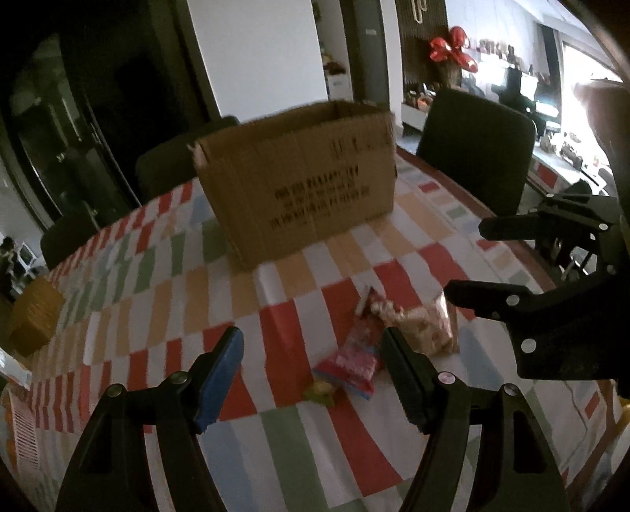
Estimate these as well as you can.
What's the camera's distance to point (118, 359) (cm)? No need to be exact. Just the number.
25
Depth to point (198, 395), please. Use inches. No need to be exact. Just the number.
3
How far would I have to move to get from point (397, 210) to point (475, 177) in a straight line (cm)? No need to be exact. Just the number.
45
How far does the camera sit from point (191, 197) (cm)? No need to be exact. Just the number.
48
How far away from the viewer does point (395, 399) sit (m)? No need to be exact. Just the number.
0.19
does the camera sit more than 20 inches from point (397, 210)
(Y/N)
N
